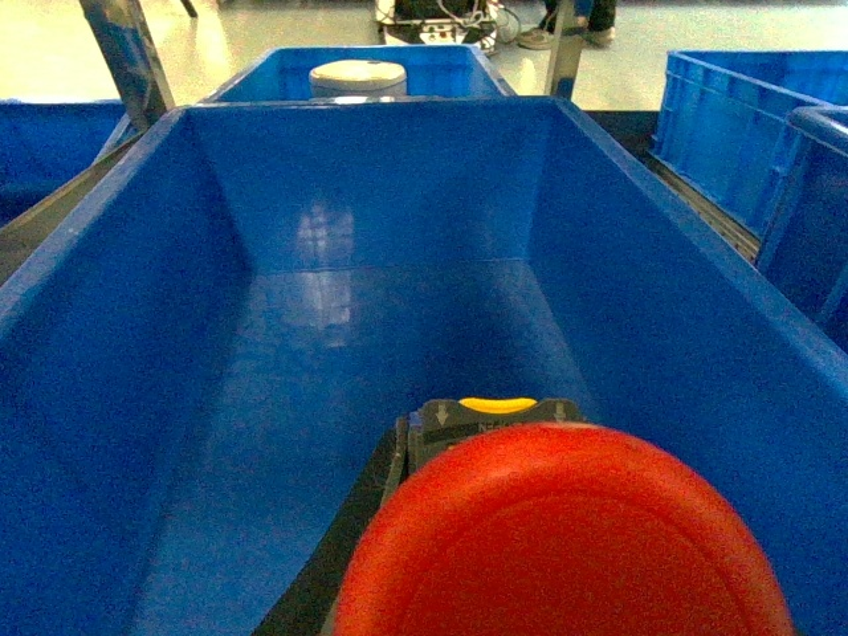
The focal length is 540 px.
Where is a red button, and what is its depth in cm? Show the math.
Position in the image: (570, 543)
Endpoints: (366, 529), (747, 529)
Apparent size = 747 - 366 = 381 px
True size ~ 4.5 cm
Depth = focal length * true size / apparent size = 540 * 4.5 / 381 = 6.4 cm
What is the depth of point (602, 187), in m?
0.388
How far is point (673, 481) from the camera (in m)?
0.062
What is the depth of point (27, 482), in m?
0.228
